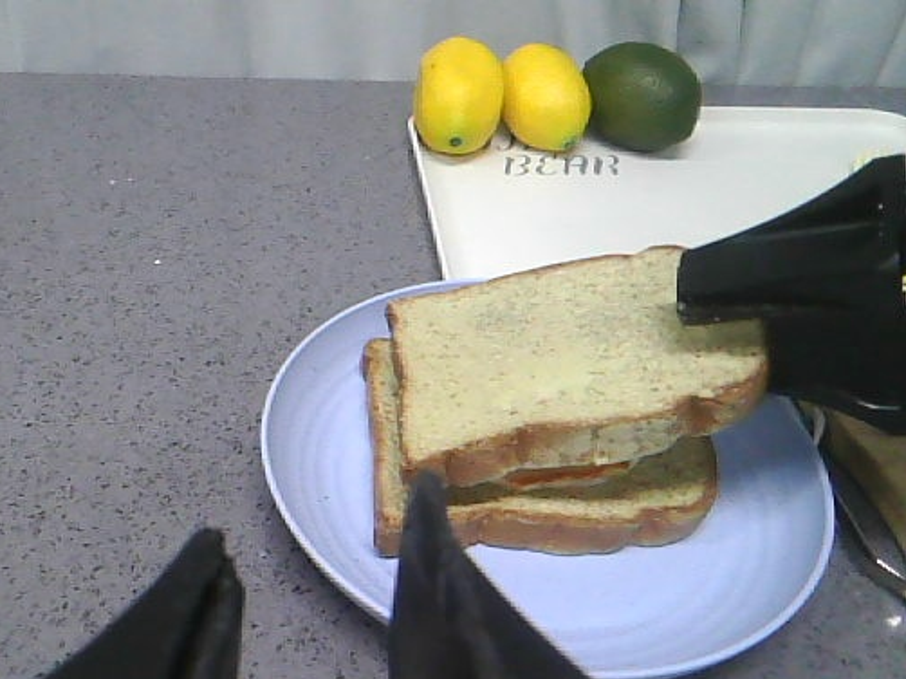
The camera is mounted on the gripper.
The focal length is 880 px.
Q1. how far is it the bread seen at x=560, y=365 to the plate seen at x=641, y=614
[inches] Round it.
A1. 4 in

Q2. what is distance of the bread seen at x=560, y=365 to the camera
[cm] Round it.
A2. 34 cm

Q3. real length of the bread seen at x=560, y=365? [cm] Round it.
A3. 13 cm

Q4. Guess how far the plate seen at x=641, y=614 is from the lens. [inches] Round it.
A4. 13 in

